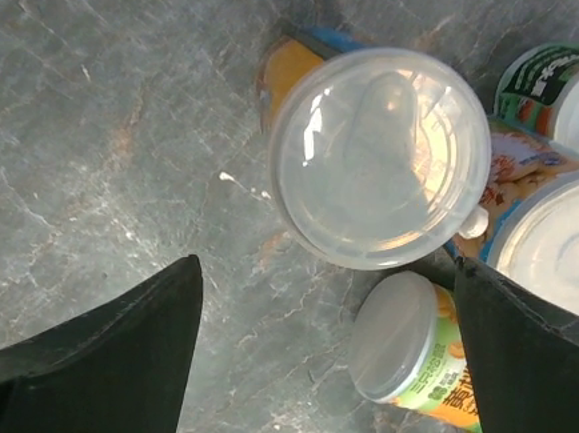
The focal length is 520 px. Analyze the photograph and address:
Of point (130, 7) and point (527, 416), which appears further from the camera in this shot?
point (130, 7)

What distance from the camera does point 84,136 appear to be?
10.88 inches

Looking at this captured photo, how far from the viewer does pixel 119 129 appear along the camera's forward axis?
0.908 feet

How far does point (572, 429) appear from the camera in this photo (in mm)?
75

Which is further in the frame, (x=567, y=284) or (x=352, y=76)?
(x=567, y=284)

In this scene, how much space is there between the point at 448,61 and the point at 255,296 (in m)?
0.177

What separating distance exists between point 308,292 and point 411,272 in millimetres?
66

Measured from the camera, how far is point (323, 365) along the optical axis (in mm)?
348

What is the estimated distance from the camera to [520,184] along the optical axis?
0.171 meters

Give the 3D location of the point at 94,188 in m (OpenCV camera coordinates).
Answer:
(-0.104, -0.015, 0.287)

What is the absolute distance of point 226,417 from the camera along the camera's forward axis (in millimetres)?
357

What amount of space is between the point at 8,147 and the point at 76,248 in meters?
0.063

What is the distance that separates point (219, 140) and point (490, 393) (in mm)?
205

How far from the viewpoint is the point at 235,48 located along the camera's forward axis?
0.266 metres

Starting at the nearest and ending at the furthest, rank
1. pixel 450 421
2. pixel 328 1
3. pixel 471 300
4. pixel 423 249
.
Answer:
1. pixel 471 300
2. pixel 423 249
3. pixel 328 1
4. pixel 450 421

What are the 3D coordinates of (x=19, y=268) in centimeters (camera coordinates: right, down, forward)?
(-14.9, 2.9, 30.1)

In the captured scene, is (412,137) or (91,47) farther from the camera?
(91,47)

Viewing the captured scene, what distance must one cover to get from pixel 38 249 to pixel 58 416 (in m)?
0.248

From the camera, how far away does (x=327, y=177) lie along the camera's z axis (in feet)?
0.486

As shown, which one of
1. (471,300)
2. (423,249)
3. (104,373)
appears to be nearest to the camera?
(104,373)

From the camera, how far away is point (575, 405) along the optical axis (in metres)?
0.074

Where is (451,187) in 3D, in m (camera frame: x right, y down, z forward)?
(0.048, -0.009, 0.152)

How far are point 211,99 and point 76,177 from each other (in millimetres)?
83
